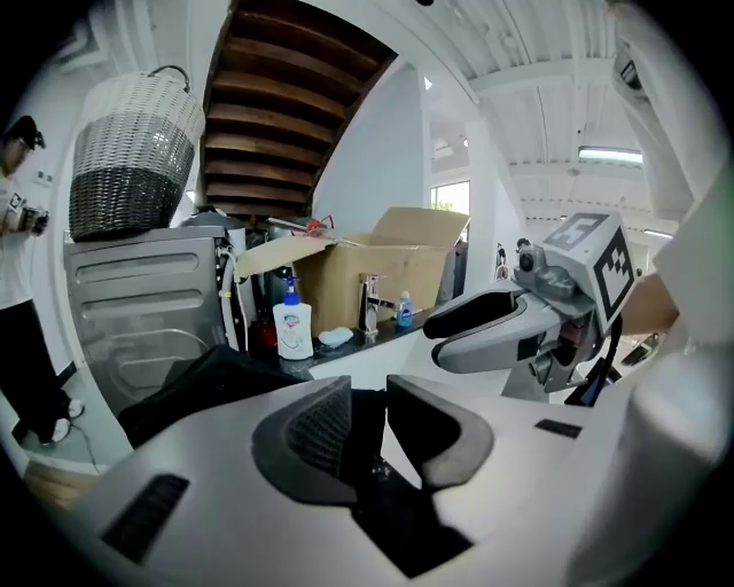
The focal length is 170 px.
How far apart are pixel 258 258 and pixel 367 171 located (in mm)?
1298

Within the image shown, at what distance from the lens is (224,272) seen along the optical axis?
0.408 m

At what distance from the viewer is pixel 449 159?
107.04 inches

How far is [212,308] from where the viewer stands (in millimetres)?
370

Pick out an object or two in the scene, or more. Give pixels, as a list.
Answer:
- black bag (196, 384)

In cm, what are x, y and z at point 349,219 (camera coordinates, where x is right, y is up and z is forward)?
(-18.4, 69.0, 155.3)

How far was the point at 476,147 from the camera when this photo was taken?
49.98 inches

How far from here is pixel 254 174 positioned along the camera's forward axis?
1.375m

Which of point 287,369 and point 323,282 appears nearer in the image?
point 287,369

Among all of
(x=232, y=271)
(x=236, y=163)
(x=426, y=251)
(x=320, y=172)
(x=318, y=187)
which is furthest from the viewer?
(x=318, y=187)

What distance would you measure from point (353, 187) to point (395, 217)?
0.694 m

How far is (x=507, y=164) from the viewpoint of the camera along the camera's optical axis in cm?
199.0

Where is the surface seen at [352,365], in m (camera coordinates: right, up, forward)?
(-0.039, -0.176, 0.401)

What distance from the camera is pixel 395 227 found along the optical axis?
1.020m

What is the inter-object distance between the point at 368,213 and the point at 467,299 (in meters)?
1.353

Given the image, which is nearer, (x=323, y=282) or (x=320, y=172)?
(x=323, y=282)

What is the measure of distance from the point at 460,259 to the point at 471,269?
18.7cm

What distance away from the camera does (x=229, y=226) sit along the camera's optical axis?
37.85 inches
